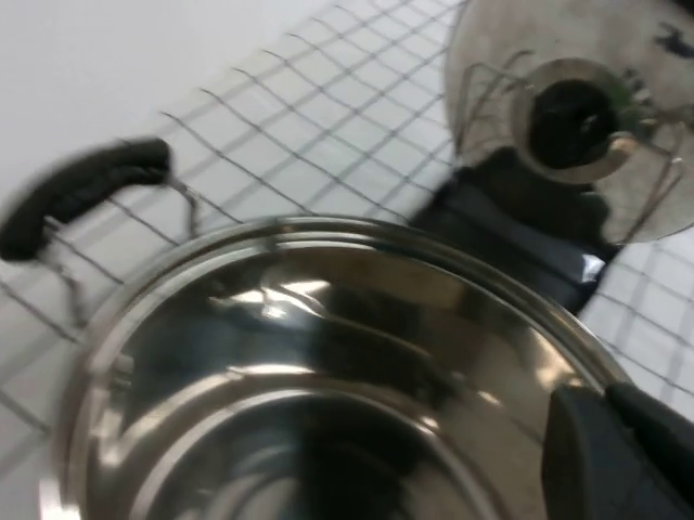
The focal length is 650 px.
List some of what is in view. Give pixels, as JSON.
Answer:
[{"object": "pot lid", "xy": [575, 108]}]

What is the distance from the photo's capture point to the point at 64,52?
0.51 meters

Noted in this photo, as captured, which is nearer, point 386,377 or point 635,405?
point 635,405

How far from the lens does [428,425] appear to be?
0.38m

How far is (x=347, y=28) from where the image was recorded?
0.83 metres

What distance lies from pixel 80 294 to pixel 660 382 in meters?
0.45

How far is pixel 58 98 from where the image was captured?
508 mm

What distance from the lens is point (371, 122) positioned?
70.0cm

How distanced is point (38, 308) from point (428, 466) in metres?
0.29

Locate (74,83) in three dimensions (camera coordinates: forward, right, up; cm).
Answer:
(52.0, -21.1, 14.6)

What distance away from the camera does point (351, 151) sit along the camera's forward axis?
0.66 metres

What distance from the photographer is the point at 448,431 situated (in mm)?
375

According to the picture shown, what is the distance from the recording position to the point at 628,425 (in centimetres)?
9.6

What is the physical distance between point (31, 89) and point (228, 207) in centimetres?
17.5

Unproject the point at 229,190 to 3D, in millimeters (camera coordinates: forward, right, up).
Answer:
(594, -103, 72)

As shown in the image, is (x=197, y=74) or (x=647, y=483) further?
(x=197, y=74)

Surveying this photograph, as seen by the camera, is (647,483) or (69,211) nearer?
(647,483)

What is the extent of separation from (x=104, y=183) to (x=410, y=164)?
37.5 centimetres
